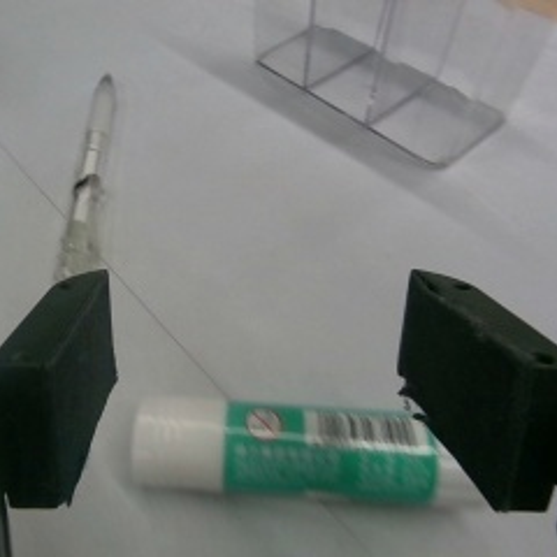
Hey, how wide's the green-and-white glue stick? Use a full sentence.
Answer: Side to side, the width of the green-and-white glue stick is about 0.023 m.
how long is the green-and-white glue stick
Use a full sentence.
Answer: Physically, the green-and-white glue stick is about 0.085 m in length.
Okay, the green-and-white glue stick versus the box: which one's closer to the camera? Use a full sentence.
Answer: For the green-and-white glue stick versus the box, closer to the camera is the green-and-white glue stick.
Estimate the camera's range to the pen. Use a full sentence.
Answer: From where the picture was taken, the pen is about 0.223 m away.
